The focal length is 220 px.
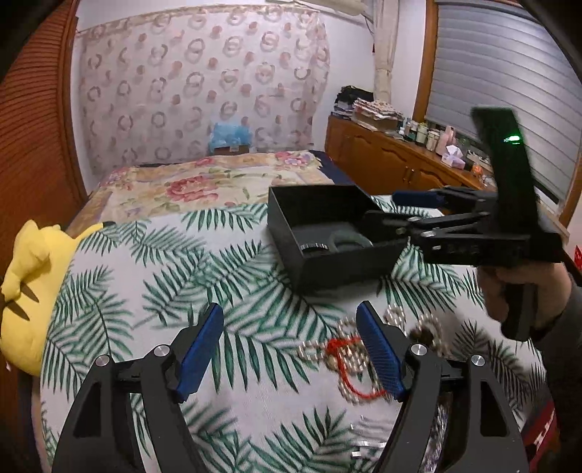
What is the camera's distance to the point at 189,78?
1322mm

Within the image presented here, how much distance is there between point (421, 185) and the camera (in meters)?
1.222

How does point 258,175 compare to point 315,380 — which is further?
point 258,175

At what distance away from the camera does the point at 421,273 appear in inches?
10.42

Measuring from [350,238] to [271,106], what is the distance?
1.953 m

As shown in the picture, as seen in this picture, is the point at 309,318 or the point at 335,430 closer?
the point at 335,430

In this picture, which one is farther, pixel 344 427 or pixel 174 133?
pixel 174 133

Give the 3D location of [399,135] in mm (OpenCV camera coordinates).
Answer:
(848, -878, 1440)

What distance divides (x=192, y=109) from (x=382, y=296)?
2021mm

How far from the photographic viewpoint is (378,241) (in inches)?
10.73

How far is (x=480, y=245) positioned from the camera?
3.97 inches

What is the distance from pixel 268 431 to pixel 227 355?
2.87 inches

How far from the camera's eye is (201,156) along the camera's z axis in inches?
71.72

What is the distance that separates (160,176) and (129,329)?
3.823 ft

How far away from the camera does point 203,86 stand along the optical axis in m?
1.420

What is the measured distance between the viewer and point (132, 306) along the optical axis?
0.183 m

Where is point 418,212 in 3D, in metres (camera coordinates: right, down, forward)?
(0.256, -0.072, 0.395)

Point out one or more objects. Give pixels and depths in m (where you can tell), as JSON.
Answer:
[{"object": "palm-leaf cloth", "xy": [153, 277], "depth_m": 0.216}, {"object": "red cord", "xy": [334, 346]}]
